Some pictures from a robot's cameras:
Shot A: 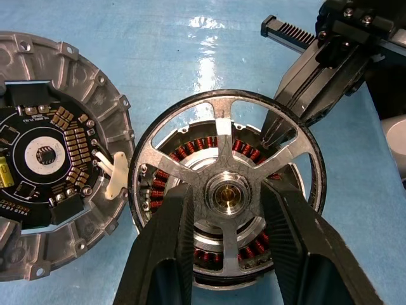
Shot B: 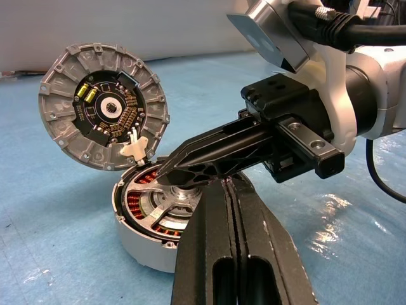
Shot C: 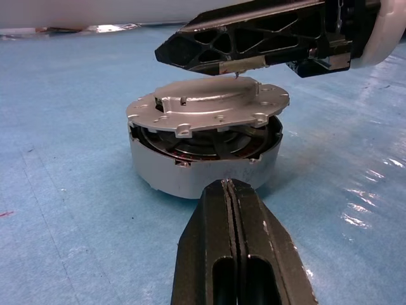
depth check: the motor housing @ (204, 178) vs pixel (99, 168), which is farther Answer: Between the motor housing @ (204, 178) and pixel (99, 168), the one lying at greater depth is pixel (99, 168).
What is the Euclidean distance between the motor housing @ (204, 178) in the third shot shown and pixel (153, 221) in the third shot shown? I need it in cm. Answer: The actual distance between the motor housing @ (204, 178) in the third shot shown and pixel (153, 221) in the third shot shown is close to 3.7 centimetres.
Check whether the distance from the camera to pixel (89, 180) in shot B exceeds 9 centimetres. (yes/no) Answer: yes
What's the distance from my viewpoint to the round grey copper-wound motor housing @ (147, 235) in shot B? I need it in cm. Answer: The camera is separated from the round grey copper-wound motor housing @ (147, 235) in shot B by 13.7 centimetres.
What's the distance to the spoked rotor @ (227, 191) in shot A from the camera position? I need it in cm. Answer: Measured from the camera, the spoked rotor @ (227, 191) in shot A is 9.7 centimetres away.
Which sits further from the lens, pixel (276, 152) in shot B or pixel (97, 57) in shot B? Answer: Between pixel (276, 152) in shot B and pixel (97, 57) in shot B, the one that lies farther from the camera is pixel (97, 57) in shot B.
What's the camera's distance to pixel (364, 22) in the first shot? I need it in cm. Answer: As far as I can tell, pixel (364, 22) in the first shot is 12.1 centimetres from the camera.
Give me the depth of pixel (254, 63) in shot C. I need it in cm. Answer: From the lens, pixel (254, 63) in shot C is about 11.4 centimetres away.
